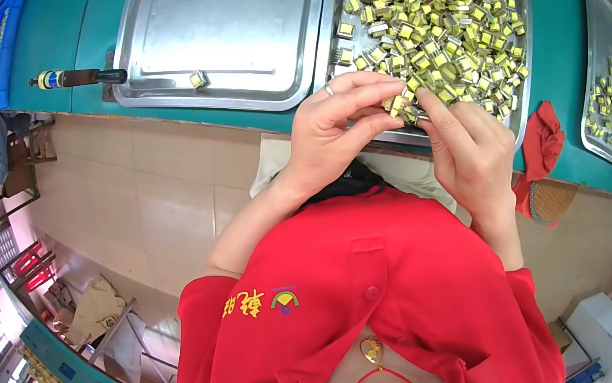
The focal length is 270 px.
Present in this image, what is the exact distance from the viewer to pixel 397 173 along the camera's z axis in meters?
0.443

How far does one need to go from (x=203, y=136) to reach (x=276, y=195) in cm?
89.4

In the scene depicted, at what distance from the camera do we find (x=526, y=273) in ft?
0.826

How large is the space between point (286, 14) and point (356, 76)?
14.4 centimetres

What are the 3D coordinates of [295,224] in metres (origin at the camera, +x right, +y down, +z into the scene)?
(-0.010, 0.031, 0.252)

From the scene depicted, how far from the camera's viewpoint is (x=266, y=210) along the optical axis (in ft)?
0.909

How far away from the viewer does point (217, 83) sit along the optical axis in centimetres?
30.4

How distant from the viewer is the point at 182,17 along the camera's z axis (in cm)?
26.7

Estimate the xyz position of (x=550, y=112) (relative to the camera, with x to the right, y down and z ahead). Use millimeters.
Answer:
(363, -111, 254)

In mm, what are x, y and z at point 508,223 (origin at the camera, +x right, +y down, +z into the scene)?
(211, 40, 217)

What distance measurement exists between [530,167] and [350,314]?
0.347 metres

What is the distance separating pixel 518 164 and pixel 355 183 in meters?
0.258

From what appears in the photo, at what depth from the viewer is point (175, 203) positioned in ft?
3.875

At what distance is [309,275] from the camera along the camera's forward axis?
0.205 metres

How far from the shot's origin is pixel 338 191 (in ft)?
1.165

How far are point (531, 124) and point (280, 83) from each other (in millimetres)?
361

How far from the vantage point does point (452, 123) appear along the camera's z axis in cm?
18.0
